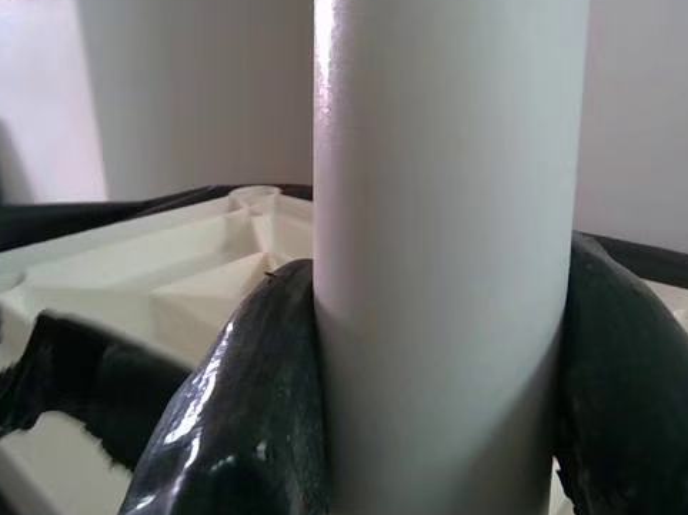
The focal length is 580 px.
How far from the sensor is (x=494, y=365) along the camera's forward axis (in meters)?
0.065

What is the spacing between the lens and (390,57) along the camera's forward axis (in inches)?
2.36

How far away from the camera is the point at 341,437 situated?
0.073 m

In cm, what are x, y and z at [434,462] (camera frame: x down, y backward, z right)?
(2.4, -6.9, 1.1)

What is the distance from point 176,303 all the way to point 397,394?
38.4 centimetres

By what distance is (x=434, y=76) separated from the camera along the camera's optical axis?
0.059 metres

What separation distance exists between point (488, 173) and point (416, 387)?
0.025m

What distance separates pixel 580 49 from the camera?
0.064 metres

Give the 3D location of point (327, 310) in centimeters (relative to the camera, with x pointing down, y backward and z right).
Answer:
(0.6, -7.2, -0.2)

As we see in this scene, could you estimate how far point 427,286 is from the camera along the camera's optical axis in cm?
6.3

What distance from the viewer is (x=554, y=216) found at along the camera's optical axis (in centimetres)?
6.5

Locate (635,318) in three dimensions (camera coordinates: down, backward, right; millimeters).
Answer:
(7, -64, 33)

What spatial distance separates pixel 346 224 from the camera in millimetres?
68

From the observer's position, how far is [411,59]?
5.9 centimetres

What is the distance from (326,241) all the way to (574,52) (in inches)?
1.44

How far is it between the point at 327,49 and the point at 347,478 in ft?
0.173
